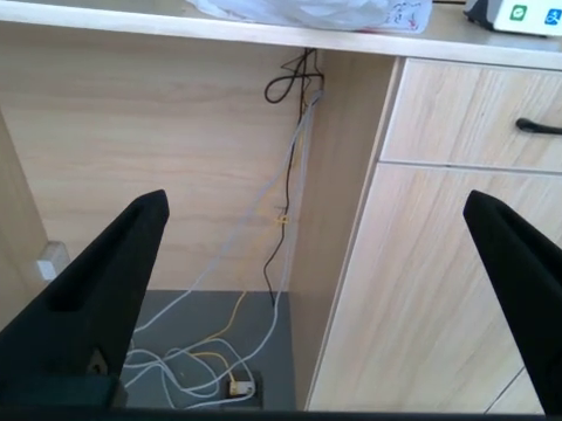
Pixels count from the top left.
Can you measure the drawer located at column 479, row 111 to the grey floor located at column 180, row 333, in inches? Answer in JSON. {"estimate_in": 39.6}
Which one is more in the foreground, the surface at column 415, row 151 or the grey floor located at column 180, row 333? Answer in JSON. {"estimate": "surface at column 415, row 151"}
40 in: is the drawer located at column 479, row 111 farther than that from the camera? Answer in JSON. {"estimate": false}
the depth at the surface at column 283, row 270, in inches? Answer in JSON. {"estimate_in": 48.4}
